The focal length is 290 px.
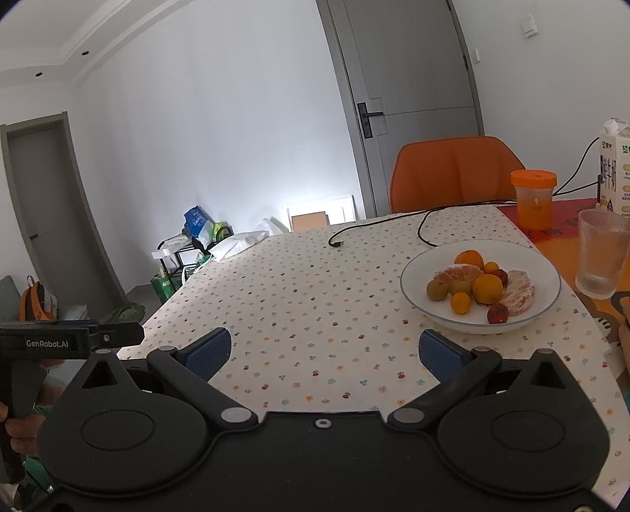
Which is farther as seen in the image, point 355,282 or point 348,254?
point 348,254

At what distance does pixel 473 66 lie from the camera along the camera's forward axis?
1.40 m

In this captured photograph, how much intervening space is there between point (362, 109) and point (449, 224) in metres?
1.40

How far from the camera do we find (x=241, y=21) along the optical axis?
1.49 metres

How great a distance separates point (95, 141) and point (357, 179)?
8.044 feet

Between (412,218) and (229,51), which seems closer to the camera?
(412,218)

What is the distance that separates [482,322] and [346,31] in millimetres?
1930

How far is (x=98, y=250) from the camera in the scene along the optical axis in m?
2.24

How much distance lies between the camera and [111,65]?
1654 mm

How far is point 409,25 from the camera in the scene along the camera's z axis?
4.525 feet

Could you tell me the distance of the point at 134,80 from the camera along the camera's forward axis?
5.648 feet

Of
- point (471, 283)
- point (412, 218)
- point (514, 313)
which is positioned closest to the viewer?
point (514, 313)

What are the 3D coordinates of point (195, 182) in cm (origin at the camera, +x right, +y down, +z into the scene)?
(-99.3, -60.1, 206.3)

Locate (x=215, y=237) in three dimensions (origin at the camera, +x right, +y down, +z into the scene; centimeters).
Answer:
(-78.5, -16.9, 204.0)

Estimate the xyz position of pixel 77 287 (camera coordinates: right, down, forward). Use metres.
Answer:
(-2.241, 0.244, 1.975)

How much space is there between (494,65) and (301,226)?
1634mm

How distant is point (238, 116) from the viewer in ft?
5.93

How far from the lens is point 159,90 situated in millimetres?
1756

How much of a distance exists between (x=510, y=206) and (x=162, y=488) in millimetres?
777

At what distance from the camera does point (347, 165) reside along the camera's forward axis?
187.1 centimetres

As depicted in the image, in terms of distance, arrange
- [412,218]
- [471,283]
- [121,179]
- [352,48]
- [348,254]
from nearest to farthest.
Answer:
[471,283] → [348,254] → [412,218] → [352,48] → [121,179]

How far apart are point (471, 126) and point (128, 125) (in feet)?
8.70

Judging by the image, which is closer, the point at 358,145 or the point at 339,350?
the point at 339,350
